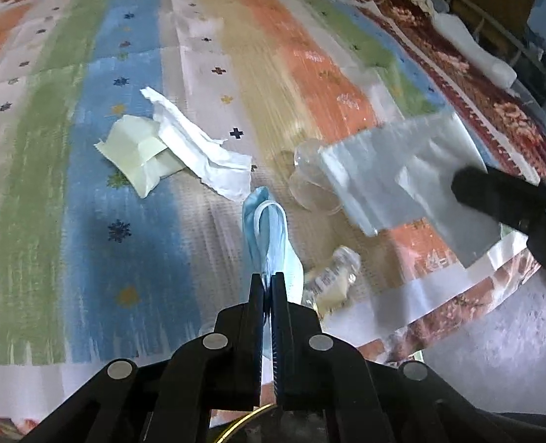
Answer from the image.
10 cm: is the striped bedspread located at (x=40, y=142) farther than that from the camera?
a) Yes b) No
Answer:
a
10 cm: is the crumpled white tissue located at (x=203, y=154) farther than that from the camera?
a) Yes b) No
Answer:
a
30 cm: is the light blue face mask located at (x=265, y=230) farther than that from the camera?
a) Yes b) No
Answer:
b
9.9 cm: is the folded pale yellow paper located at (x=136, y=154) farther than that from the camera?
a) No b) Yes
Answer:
b
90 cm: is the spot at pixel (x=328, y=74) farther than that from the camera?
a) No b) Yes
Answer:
a
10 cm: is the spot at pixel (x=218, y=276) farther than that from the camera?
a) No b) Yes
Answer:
b
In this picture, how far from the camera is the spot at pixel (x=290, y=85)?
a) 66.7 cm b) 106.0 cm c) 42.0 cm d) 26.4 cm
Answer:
c
